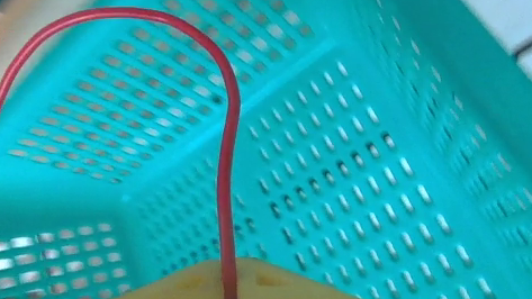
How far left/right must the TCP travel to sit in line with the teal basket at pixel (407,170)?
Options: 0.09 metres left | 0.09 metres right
0.09 metres right
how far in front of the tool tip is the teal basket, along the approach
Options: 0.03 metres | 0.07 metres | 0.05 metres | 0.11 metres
0.11 metres
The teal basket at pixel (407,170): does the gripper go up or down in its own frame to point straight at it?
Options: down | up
down
